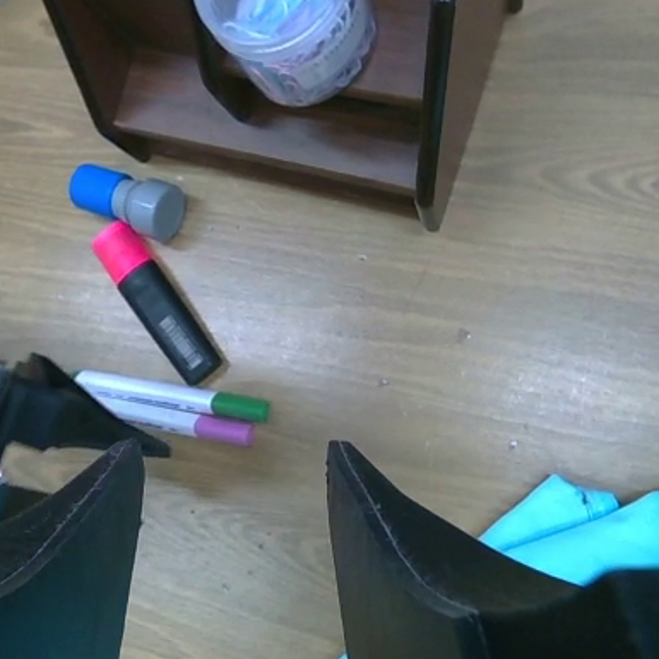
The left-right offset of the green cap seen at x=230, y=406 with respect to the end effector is 9 millimetres to the left.
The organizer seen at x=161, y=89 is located 268 millimetres from the end effector's fingertips.
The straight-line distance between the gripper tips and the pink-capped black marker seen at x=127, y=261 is 258 millimetres.
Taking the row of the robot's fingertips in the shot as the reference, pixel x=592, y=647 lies below it.
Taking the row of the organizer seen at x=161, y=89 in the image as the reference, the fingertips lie below it.
